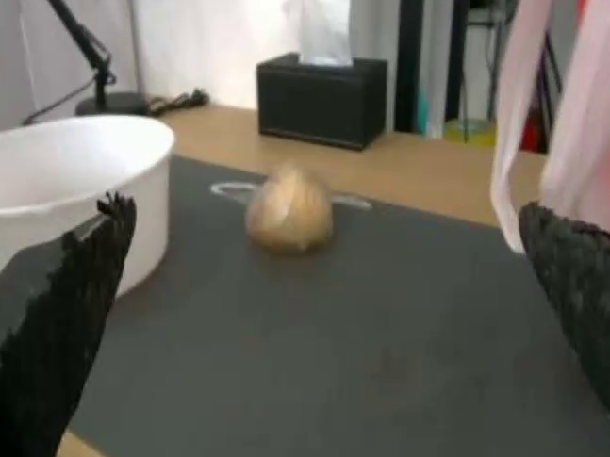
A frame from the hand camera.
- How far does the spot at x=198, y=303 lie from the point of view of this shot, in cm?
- about 42.9 centimetres
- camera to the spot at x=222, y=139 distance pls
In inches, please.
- about 31.6 inches
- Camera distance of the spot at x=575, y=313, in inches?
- about 4.1 inches
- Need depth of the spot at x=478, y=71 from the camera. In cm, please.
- about 180.9 centimetres
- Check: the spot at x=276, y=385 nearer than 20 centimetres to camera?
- no
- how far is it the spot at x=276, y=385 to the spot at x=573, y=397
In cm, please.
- about 21.4 centimetres
